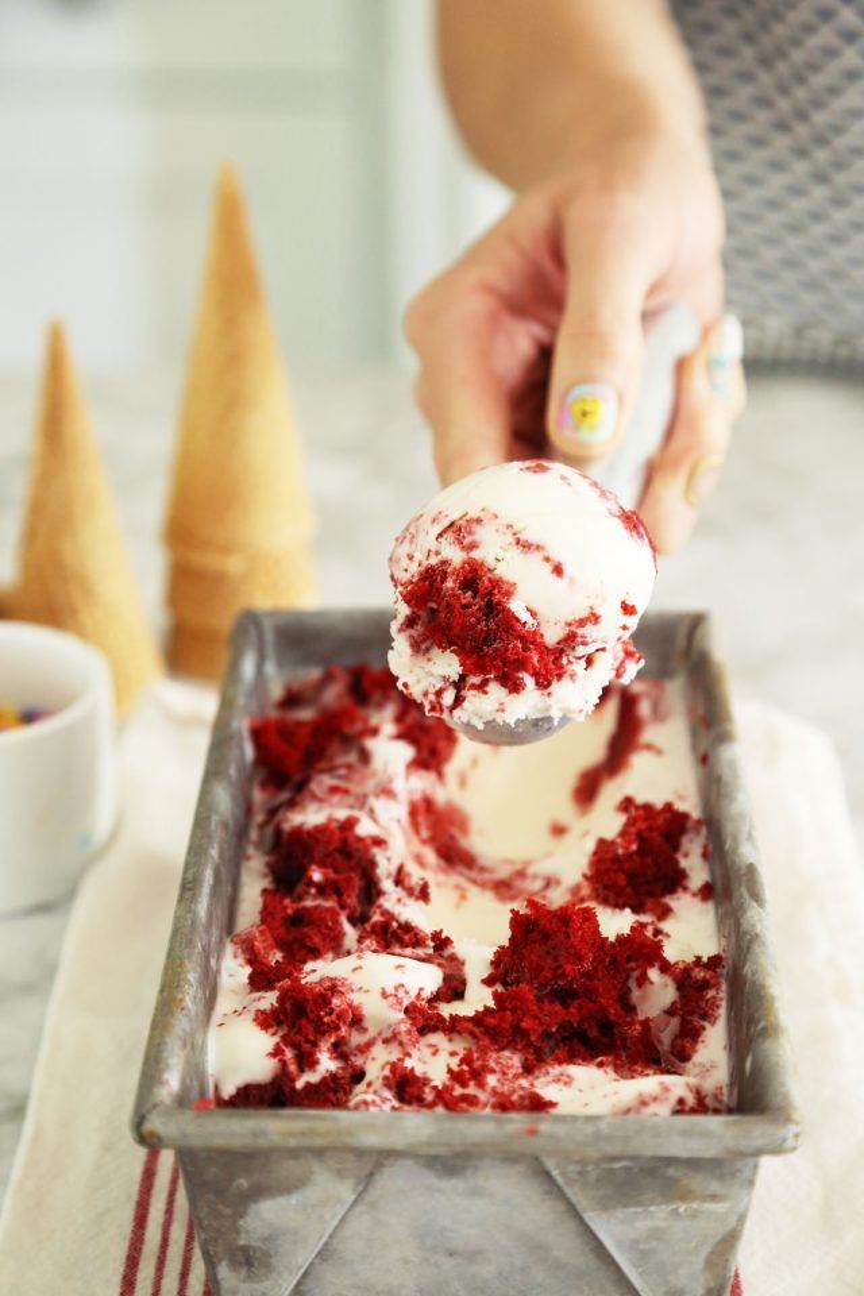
> Determine whether the tall waffle cone at (234, 459) or the ice cream scoop at (528, 567) is closer to the camera.
Options: the ice cream scoop | the tall waffle cone
the ice cream scoop
> I'd like the distance from the camera to the spot at (585, 1037).
Options: 1100 mm | 415 mm | 676 mm
415 mm
> Length of the straight line joining the ice cream scoop at (528, 567) and the tall waffle cone at (234, 459)?
Options: 364 mm | 185 mm
185 mm
> Distance, the spot at (585, 110) to the spot at (605, 65)?
Options: 23 mm | 43 mm | 6 mm | 12 mm
23 mm
> I need to know which of the spot at (3, 849) and the spot at (585, 110) is farther from the camera.
Options: the spot at (3, 849) | the spot at (585, 110)
the spot at (585, 110)
> depth of the spot at (605, 65)
Options: 312 mm | 629 mm
629 mm
> How far from the spot at (3, 849) is the spot at (585, 1037)?
Options: 168 mm | 312 mm
168 mm
